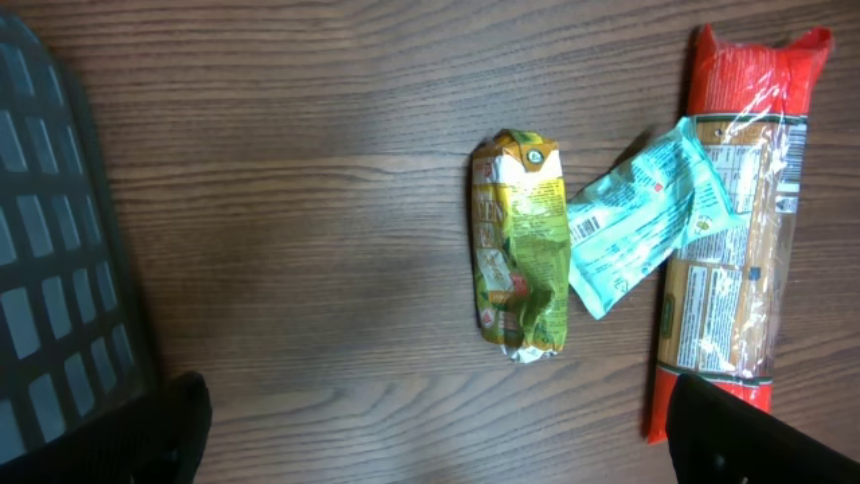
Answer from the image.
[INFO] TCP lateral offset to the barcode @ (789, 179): right: 0.240 m
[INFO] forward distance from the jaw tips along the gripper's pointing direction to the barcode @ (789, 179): 0.210 m
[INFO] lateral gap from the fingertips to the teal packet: right: 0.149 m
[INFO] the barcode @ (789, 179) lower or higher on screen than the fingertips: higher
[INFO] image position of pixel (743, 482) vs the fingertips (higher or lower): lower
